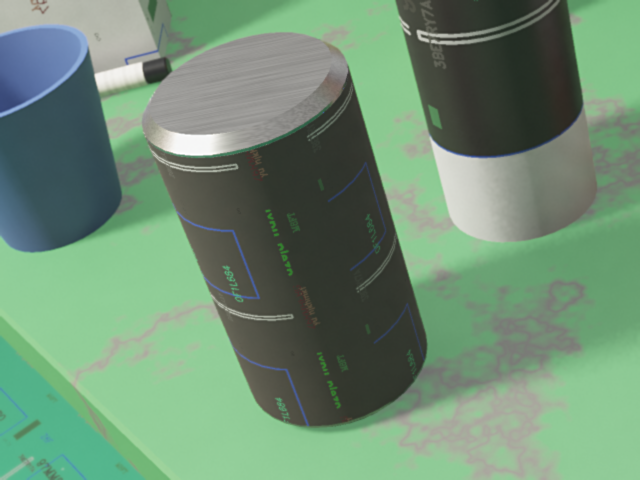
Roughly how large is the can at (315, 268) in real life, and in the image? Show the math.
Actual size ≈ 13.2 cm
Endpoints: (223, 44), (375, 412)
Apparent size = √((375 - 223)² + (412 - 44)²) = 398 px
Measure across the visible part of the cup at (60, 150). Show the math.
Actual size ≈ 10.1 cm
Endpoints: (60, 247), (61, 25)
Apparent size = √((61 - 60)² + (247 - 25)²) = 222 px
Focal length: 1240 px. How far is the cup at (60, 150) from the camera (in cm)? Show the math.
Distance = focal length · actual size / apparent size = 1240 · 10.1 / 222 = 56.4 cm
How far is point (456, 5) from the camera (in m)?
0.421
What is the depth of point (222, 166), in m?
0.359
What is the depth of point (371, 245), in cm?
39.2
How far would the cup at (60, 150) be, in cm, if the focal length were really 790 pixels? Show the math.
Distance = focal length · actual size / apparent size = 790 · 10.1 / 222 = 35.9 cm
